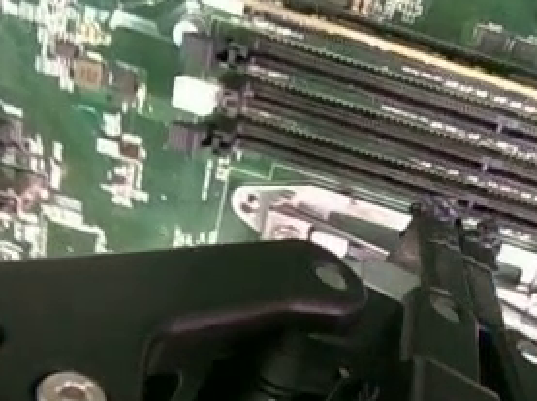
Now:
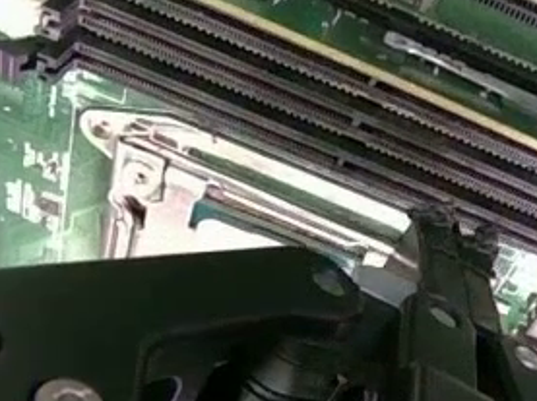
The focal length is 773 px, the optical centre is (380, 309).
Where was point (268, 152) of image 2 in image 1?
[401, 208]
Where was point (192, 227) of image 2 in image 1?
hidden
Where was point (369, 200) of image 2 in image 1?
hidden
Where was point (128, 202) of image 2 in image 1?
hidden
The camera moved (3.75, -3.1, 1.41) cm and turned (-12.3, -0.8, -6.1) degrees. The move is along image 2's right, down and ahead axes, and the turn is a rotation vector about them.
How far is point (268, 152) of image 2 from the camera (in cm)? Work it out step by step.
In image 1: (401, 208)
Lens distortion: small
Without the rotation = (401, 208) rotated by (12.3, 0.8, 6.1) degrees = (434, 35)
Parallax in x = 434 - 268 = 166 px
Pixels from centre = 434 - 380 = 54 px
Depth = (focal length * move right - pixels from centre * move ahead) / parallax = (773 * 3.75 - 54 * 1.41) / 166 = (2898.75 - 76.14) / 166 = 2822.61 / 166 = 17.0 cm
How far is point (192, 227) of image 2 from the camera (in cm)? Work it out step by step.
In image 1: hidden, so can't triangulate
Depth by eye ~ 18.2 cm
